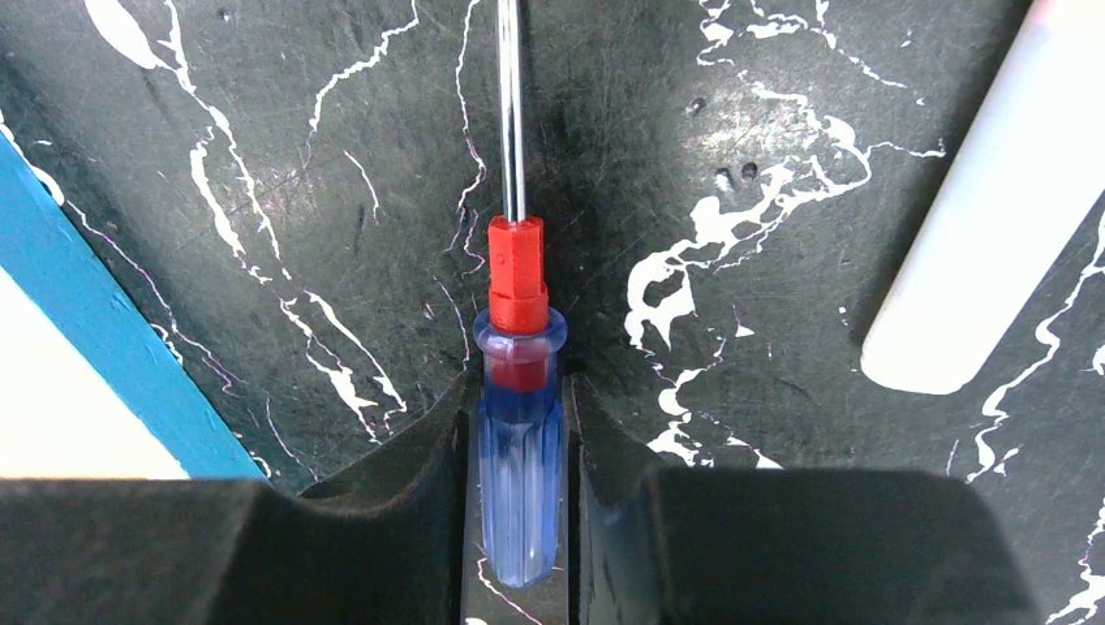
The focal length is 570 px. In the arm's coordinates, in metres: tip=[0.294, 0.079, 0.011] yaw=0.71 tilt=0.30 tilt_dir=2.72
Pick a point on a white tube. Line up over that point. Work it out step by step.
White tube: pixel (1022, 188)
Spot straight below the gripper: (523, 385)
Error right in the image ≈ 0.092 m
Error up in the image ≈ 0.064 m
Image right, in the arm's axes = (cos(yaw), sin(yaw)) = (cos(0.71), sin(0.71)) = (0.758, 0.652)
Image up, in the arm's axes = (-sin(yaw), cos(yaw)) = (-0.652, 0.758)
Move = error right * image right + error up * image up = 0.092 * (0.758, 0.652) + 0.064 * (-0.652, 0.758) = (0.028, 0.108) m
Target = tip + move = (0.294, 0.079) + (0.028, 0.108) = (0.322, 0.187) m
Length of the move = sqrt(0.028^2 + 0.108^2) = 0.112 m
Lined up before the move (within 0.02 m)? 0.112 >= 0.02, so no
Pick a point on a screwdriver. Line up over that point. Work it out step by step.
Screwdriver: pixel (519, 326)
Spot straight below the gripper: (523, 385)
Error right in the image ≈ 0.002 m
Error up in the image ≈ 0.027 m
Image right, in the arm's axes = (cos(yaw), sin(yaw)) = (cos(0.71), sin(0.71)) = (0.758, 0.652)
Image up, in the arm's axes = (-sin(yaw), cos(yaw)) = (-0.652, 0.758)
Move = error right * image right + error up * image up = 0.002 * (0.758, 0.652) + 0.027 * (-0.652, 0.758) = (-0.016, 0.022) m
Target = tip + move = (0.294, 0.079) + (-0.016, 0.022) = (0.278, 0.101) m
Length of the move = sqrt((-0.016)^2 + 0.022^2) = 0.027 m
Lined up before the move (within 0.02 m)? 0.027 >= 0.02, so no
